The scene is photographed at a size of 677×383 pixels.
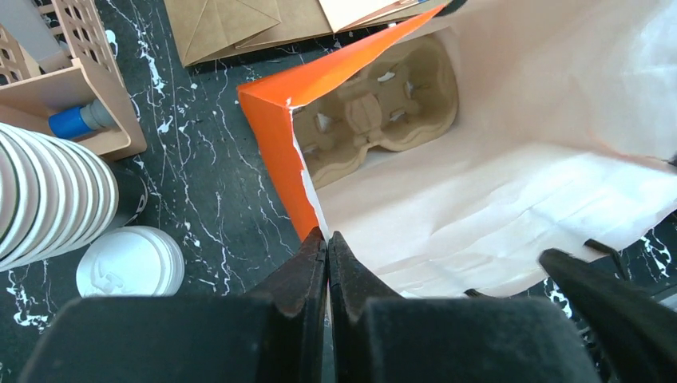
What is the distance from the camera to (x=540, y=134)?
0.271 metres

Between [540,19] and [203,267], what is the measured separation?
1.256 ft

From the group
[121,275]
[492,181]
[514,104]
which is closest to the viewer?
[492,181]

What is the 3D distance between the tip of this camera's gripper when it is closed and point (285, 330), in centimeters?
10.6

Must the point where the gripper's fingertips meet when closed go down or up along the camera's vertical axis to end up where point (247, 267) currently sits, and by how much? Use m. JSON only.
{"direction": "down", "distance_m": 0.064}

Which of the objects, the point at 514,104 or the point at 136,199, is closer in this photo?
the point at 514,104

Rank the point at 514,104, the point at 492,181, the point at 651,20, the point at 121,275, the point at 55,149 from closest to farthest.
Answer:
the point at 651,20, the point at 55,149, the point at 492,181, the point at 514,104, the point at 121,275

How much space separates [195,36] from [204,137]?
0.338 ft

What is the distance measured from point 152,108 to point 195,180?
91 millimetres

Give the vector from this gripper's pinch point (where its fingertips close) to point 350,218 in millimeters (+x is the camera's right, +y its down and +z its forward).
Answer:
(16, 1, 124)

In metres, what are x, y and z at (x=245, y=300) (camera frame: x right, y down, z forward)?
(-0.008, 0.010, 0.033)

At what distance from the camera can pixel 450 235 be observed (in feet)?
0.749

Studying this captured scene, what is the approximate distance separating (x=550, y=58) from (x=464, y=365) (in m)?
0.286

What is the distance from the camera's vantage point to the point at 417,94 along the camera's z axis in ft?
1.233

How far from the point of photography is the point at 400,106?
37.7 cm

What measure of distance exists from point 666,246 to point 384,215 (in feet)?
1.538

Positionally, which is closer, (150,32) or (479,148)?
(479,148)

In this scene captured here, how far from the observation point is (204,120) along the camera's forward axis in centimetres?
38.1

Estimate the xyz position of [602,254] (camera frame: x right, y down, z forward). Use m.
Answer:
(0.141, 0.031, 0.177)

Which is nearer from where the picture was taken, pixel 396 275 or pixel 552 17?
pixel 396 275

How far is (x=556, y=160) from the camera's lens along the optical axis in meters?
0.237

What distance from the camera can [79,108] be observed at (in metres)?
0.338

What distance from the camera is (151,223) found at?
1.227 ft

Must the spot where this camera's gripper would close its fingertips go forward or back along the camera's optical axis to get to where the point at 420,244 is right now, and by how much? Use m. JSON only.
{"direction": "forward", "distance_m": 0.083}

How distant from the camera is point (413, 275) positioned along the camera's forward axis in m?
0.209

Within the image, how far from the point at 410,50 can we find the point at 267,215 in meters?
0.234

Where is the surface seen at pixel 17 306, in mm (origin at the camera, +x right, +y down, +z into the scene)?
(-327, 117, 355)
